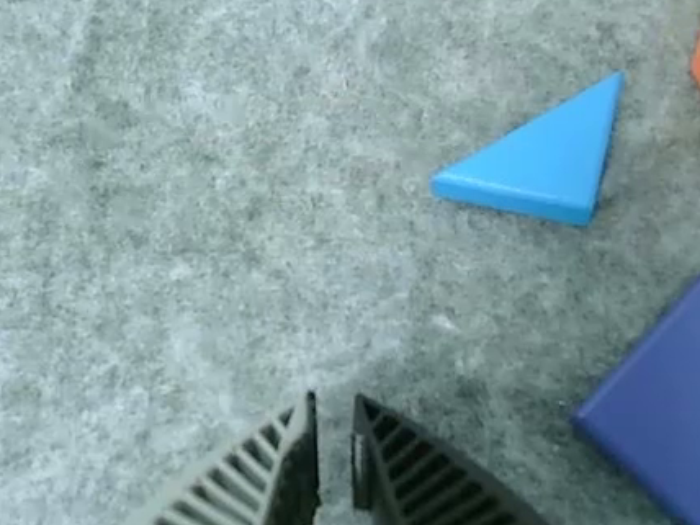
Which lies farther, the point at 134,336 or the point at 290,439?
the point at 134,336

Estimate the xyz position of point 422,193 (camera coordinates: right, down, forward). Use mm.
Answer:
(17, -16, 169)

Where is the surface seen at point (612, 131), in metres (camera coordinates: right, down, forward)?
(0.058, -0.029, 0.163)

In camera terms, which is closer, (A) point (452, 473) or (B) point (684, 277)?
(A) point (452, 473)

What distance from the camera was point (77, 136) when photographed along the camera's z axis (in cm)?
17.6

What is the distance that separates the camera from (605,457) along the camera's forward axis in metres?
0.146

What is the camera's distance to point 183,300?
166 millimetres

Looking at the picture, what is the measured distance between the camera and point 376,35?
0.179 metres

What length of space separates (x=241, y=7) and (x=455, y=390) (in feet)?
0.338

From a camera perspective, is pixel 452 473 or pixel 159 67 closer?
pixel 452 473

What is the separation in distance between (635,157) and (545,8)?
0.137ft

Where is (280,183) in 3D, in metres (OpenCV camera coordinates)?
(-0.016, -0.018, 0.171)

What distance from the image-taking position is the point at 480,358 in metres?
0.160

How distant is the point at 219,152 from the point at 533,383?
0.287 feet

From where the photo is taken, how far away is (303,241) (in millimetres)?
167

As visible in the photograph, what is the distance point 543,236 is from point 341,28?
69 mm

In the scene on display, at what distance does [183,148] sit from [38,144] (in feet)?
0.109

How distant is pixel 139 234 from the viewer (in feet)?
0.558

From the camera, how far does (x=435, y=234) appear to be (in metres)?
0.166

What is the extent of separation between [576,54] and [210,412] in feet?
0.384

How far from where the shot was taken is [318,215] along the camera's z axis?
16.9 centimetres
